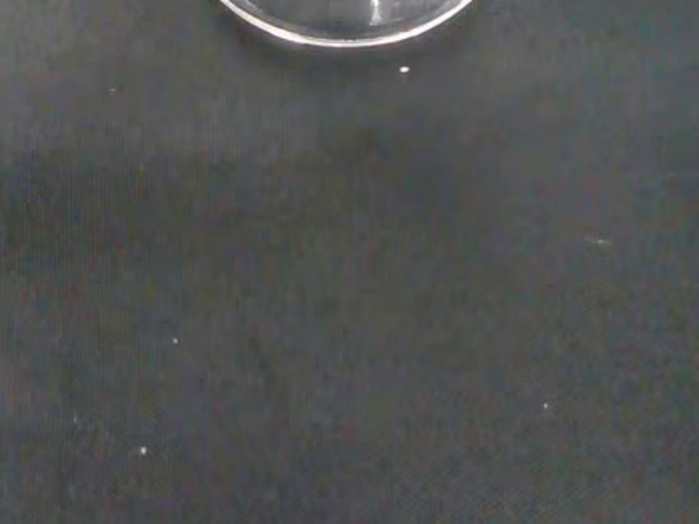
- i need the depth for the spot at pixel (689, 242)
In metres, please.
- ~0.177 m.
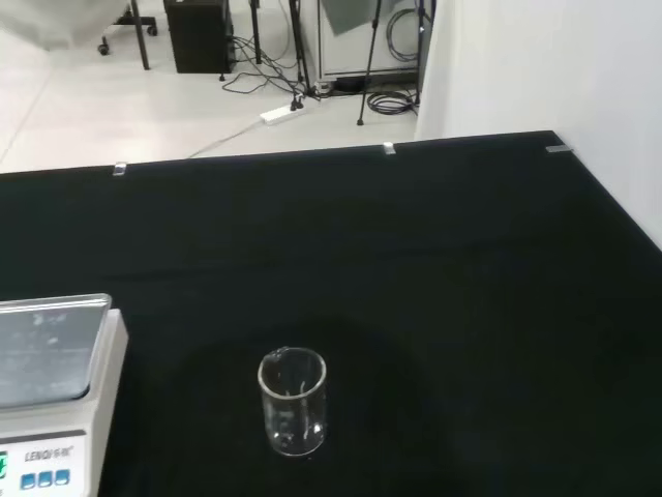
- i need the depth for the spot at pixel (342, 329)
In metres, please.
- ~0.809 m.
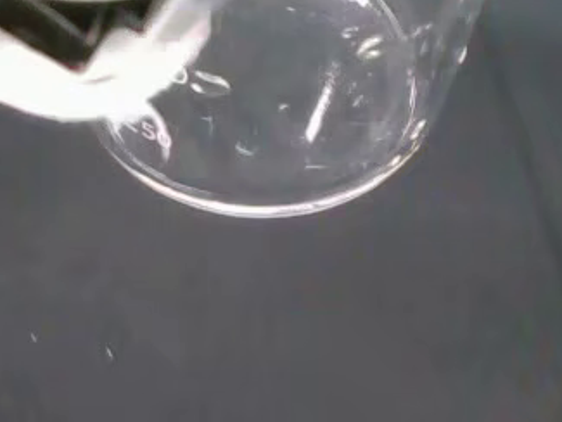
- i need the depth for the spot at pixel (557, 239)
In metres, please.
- ~0.324 m.
